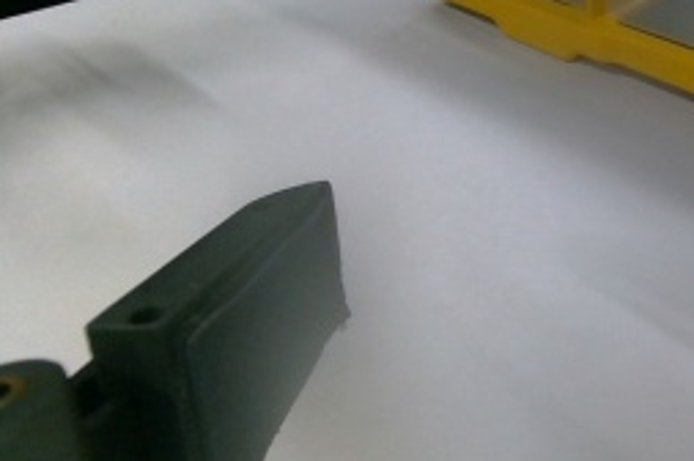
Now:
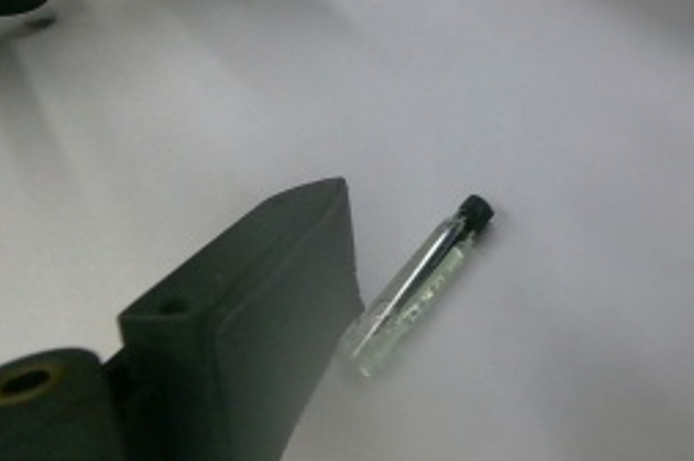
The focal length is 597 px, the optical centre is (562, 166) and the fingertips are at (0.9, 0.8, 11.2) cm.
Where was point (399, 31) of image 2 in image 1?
[255, 108]
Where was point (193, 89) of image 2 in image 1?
[80, 158]
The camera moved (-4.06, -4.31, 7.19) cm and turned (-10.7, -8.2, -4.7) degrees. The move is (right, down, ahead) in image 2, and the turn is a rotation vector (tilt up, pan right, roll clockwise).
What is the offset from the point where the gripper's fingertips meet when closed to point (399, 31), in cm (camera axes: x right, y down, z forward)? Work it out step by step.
In image 1: (255, 108)
Lens distortion: small
Corrected for the turn = (255, 108) rotated by (10.7, 8.2, 4.7) degrees = (357, -22)
Parallax in y = -22 − 31 = -53 px
Pixels from centre = -22 − 166 = -188 px
Depth = (focal length × move down − pixels from centre × move ahead) / parallax = (597 × (-4.31) − (-188) × 7.19) / (-53) = (-2573.07 − (-1351.72)) / (-53) = -1221.35 / (-53) = 23.0 cm
Right of the camera = (x − centre x) × depth / focal length = (399 − 562) × 23.0 / 597 = -6.3 cm
Down from the camera = (y − centre y) × depth / focal length = (31 − 166) × 23.0 / 597 = -5.2 cm
From the fingertips = (right, down, depth) − fingertips = (-6.3, -5.2, 23.0) − (0.9, 0.8, 11.2) = (-7.2, -6.0, 11.8) cm
Would closing now pinch that exact spot? no
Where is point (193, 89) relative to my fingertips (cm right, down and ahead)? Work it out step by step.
In image 1: (80, 158)
Lens distortion: small
Corrected for the turn = (80, 158) rotated by (10.7, 8.2, 4.7) degrees = (204, 17)
Parallax in y = 17 − 89 = -72 px
Pixels from centre = 17 − 166 = -149 px
Depth = (focal length × move down − pixels from centre × move ahead) / parallax = (597 × (-4.31) − (-149) × 7.19) / (-72) = (-2573.07 − (-1071.31)) / (-72) = -1501.76 / (-72) = 20.9 cm
Right of the camera = (x − centre x) × depth / focal length = (193 − 562) × 20.9 / 597 = -12.9 cm
Down from the camera = (y − centre y) × depth / focal length = (89 − 166) × 20.9 / 597 = -2.7 cm
From the fingertips = (right, down, depth) − fingertips = (-12.9, -2.7, 20.9) − (0.9, 0.8, 11.2) = (-13.8, -3.5, 9.7) cm
Would closing now pinch that exact spot? no
